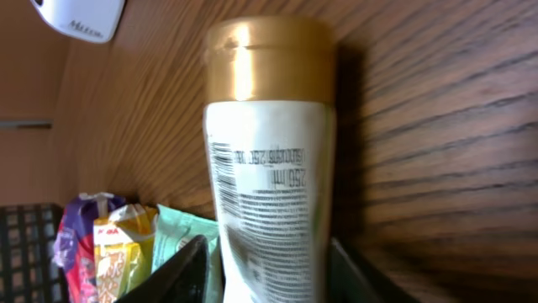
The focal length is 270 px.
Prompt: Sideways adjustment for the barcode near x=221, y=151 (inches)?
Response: 0.6 inches to the left, more or less.

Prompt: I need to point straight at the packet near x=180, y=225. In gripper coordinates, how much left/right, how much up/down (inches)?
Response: Move 2.4 inches to the left and 2.3 inches down.

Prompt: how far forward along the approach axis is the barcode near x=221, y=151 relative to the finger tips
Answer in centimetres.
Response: 0.9 centimetres ahead.

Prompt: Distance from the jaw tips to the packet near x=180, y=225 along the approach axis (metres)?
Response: I'd say 0.083 metres.

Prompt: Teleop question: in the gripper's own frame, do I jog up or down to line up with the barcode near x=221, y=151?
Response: It's up in the gripper's frame.

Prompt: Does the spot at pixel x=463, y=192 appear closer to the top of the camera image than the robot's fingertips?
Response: Yes.

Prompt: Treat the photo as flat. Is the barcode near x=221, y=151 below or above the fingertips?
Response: The barcode near x=221, y=151 appears above the fingertips in the photo.

